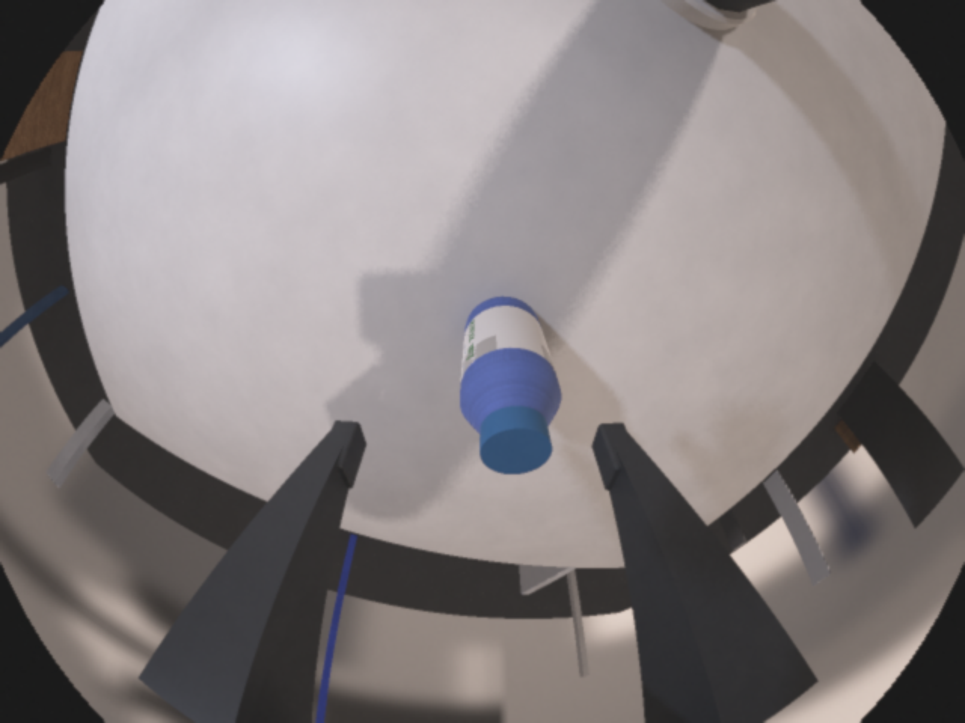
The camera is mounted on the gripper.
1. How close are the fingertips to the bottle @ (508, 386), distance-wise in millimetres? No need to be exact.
~39 mm
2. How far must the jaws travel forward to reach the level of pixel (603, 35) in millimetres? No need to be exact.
~116 mm
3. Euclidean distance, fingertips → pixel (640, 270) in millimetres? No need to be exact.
~159 mm
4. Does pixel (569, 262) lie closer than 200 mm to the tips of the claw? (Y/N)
Y
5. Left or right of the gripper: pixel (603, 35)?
right
